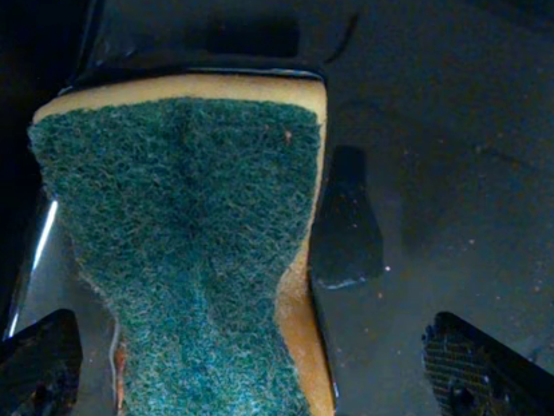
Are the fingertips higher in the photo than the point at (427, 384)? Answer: yes
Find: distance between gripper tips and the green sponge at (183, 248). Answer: 26 mm
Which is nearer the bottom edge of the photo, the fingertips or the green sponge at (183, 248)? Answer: the fingertips
